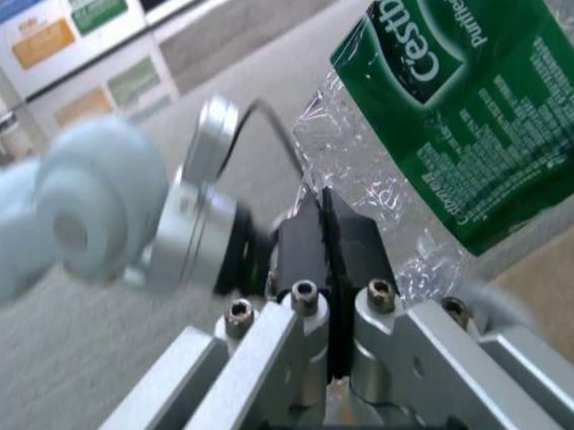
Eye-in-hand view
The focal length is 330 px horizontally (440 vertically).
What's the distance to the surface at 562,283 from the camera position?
~57.3 centimetres
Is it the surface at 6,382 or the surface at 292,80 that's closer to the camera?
the surface at 6,382
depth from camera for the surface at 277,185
~113.4 centimetres
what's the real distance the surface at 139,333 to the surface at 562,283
~101.7 centimetres
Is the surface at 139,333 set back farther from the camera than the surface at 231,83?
no
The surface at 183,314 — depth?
~93.3 centimetres
